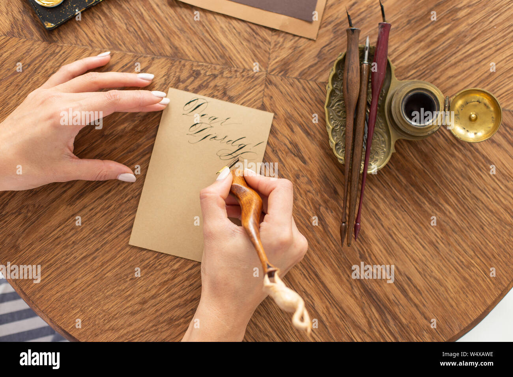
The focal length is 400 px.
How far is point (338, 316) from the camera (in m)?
0.378
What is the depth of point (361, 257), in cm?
38.0
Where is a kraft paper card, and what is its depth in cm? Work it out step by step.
Pixel: (191, 168)
Endpoints: (148, 248), (227, 102)
Apparent size = sqrt((227 - 148)**2 + (248 - 102)**2) = 166 px
Real size ~ 15.8 cm
Distance from the camera = focal length * real size / apparent size = 400 * 15.8 / 166 = 38.1 cm
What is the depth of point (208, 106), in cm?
38.2
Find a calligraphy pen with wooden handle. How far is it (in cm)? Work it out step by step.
Pixel: (350, 105)
Endpoints: (342, 245), (346, 9)
Apparent size = sqrt((346 - 342)**2 + (245 - 9)**2) = 236 px
Real size ~ 20.6 cm
Distance from the camera = focal length * real size / apparent size = 400 * 20.6 / 236 = 34.9 cm
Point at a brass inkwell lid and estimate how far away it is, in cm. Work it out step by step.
Pixel: (474, 115)
Endpoints: (456, 94), (492, 135)
Apparent size = sqrt((492 - 456)**2 + (135 - 94)**2) = 55 px
Real size ~ 4.9 cm
Distance from the camera = focal length * real size / apparent size = 400 * 4.9 / 55 = 35.6 cm
